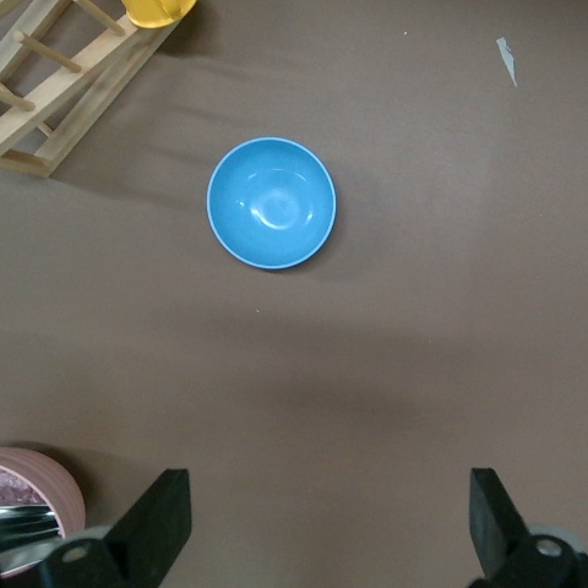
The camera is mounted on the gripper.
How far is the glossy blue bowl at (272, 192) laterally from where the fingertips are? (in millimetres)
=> It comes to 90 mm left.
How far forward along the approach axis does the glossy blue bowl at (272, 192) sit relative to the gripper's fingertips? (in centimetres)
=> Looks like 38.0 cm.
